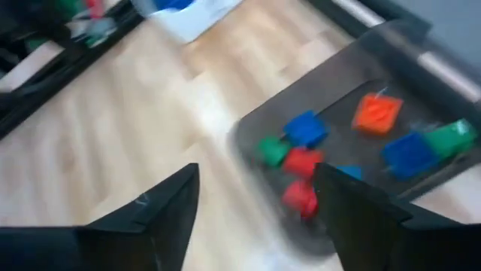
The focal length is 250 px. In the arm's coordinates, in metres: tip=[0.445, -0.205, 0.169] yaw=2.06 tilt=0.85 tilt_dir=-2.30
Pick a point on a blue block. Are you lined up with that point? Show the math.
Blue block: at (306, 131)
Where the gripper would land, going straight down: (306, 213)
Error right in the image ≈ 0.009 m
Error up in the image ≈ 0.087 m
Image right, in the arm's axes = (cos(yaw), sin(yaw)) = (cos(2.06), sin(2.06)) = (-0.470, 0.883)
Image up, in the arm's axes = (-sin(yaw), cos(yaw)) = (-0.883, -0.470)
Move = error right × image right + error up × image up = 0.009 × (-0.470, 0.883) + 0.087 × (-0.883, -0.470) = (-0.081, -0.033) m
Goal = tip + move = (0.445, -0.205) + (-0.081, -0.033) = (0.364, -0.238) m
Length of the move = √((-0.081)² + (-0.033)²) = 0.087 m
Lined up (within 0.02 m)? 0.087 ≥ 0.02, so no
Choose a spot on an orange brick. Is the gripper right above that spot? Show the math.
Orange brick: at (379, 108)
Where the gripper would land, going straight down: (306, 213)
Error right in the image ≈ 0.085 m
Error up in the image ≈ 0.100 m
Image right, in the arm's axes = (cos(yaw), sin(yaw)) = (cos(2.06), sin(2.06)) = (-0.470, 0.883)
Image up, in the arm's axes = (-sin(yaw), cos(yaw)) = (-0.883, -0.470)
Move = error right × image right + error up × image up = 0.085 × (-0.470, 0.883) + 0.100 × (-0.883, -0.470) = (-0.128, 0.028) m
Goal = tip + move = (0.445, -0.205) + (-0.128, 0.028) = (0.317, -0.177) m
Length of the move = √((-0.128)² + 0.028²) = 0.131 m
Lined up (within 0.02 m)? 0.131 ≥ 0.02, so no
